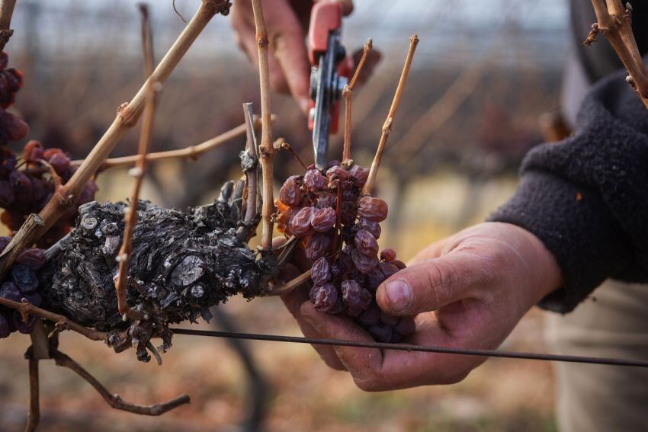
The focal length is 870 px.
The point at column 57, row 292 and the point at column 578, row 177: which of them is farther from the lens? The point at column 578, row 177, I'd say.
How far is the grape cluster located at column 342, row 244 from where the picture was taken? It's roughly 475 mm from the lens.
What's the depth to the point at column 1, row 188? Close to 468 mm.
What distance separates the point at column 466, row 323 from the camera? Depth: 511 mm.
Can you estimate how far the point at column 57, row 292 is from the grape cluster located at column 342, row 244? 152 mm
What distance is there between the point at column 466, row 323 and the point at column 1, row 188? Roughly 271 mm.
